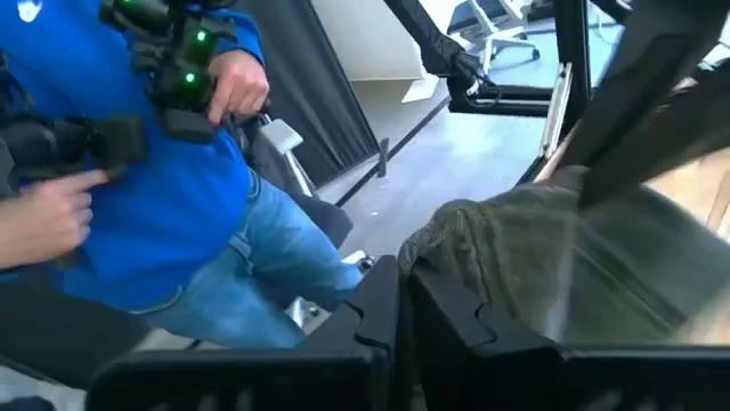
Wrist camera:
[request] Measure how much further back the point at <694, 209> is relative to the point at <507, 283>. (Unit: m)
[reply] 0.344 m
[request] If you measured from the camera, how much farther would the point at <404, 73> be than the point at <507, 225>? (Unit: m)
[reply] 3.410 m
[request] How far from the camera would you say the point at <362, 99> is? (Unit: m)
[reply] 3.638 m
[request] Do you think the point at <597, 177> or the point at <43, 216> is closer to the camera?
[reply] The point at <597, 177>
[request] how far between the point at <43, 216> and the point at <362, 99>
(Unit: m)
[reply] 3.358 m
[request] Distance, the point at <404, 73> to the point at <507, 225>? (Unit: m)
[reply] 3.652 m
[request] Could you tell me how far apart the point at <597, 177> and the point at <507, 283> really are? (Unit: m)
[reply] 0.043 m
